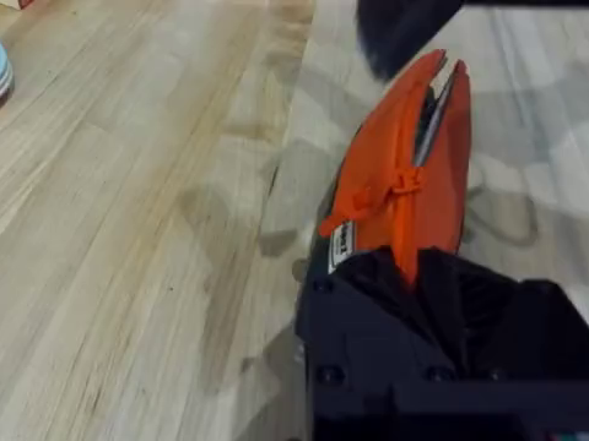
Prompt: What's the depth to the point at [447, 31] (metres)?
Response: 0.515m

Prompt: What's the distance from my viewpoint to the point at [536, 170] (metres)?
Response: 0.396m

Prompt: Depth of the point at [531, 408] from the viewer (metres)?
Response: 0.100m

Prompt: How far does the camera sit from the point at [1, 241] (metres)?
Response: 0.245m

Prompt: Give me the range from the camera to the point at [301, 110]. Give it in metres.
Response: 0.369m

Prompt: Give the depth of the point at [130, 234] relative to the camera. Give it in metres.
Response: 0.265m

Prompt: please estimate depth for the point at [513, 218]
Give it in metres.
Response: 0.352m

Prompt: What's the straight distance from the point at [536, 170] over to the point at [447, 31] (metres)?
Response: 0.215m

